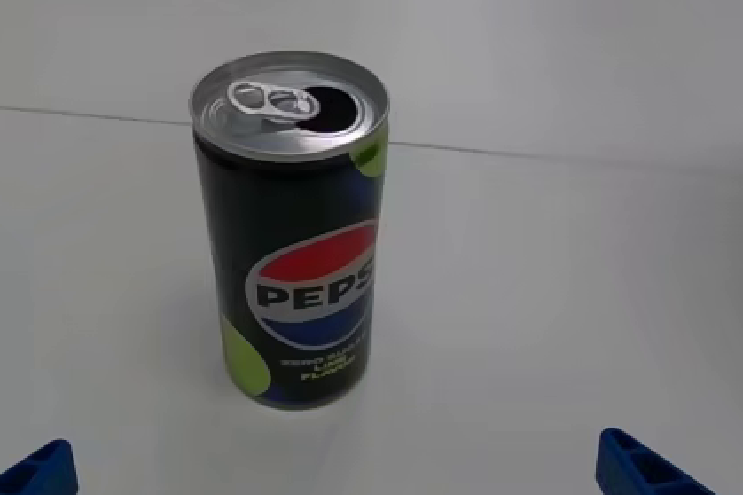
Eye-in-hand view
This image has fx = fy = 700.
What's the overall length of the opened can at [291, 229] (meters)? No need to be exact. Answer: It comes to about 0.11 meters.
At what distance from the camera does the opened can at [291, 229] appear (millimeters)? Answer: Around 179 millimeters.
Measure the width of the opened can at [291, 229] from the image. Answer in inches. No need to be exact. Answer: I'd say 2 inches.
